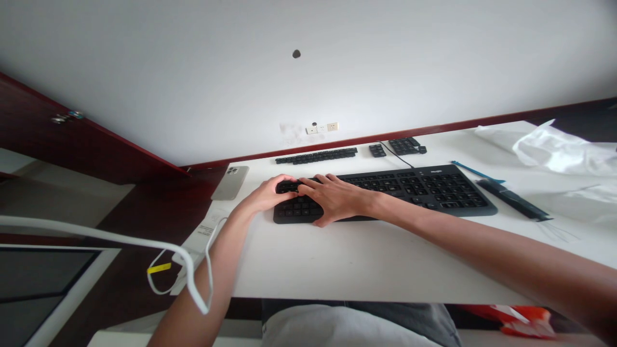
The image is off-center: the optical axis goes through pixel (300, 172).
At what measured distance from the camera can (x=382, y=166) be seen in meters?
0.388

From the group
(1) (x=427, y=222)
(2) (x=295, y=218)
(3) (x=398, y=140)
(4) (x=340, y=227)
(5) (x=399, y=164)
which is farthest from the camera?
(3) (x=398, y=140)

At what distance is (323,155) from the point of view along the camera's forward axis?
0.465m

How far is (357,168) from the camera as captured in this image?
39.8 cm

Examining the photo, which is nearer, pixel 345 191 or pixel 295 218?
pixel 345 191

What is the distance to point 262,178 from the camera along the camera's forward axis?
1.507ft

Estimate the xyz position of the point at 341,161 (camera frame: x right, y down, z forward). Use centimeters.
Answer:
(11.9, -4.2, 43.6)

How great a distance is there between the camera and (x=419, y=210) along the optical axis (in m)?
0.221

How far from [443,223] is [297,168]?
34.4cm

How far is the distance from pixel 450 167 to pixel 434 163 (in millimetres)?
37

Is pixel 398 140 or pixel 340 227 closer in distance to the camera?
pixel 340 227

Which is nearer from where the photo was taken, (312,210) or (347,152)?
(312,210)

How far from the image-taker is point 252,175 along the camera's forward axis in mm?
484

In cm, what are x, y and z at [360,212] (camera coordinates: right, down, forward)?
(10.0, 8.9, 25.0)

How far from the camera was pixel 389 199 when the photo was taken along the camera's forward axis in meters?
0.240

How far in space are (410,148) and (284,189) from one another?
1.226 ft

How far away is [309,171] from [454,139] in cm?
40.7

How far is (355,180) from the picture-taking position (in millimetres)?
371

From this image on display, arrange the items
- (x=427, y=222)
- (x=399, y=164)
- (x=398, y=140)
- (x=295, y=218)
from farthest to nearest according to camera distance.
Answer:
(x=398, y=140), (x=399, y=164), (x=295, y=218), (x=427, y=222)

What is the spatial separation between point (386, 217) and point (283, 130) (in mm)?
1212

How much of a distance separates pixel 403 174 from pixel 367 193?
0.163 m

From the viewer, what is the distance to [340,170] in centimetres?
39.9

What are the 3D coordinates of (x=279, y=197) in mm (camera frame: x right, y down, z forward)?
(-44, 69, 319)
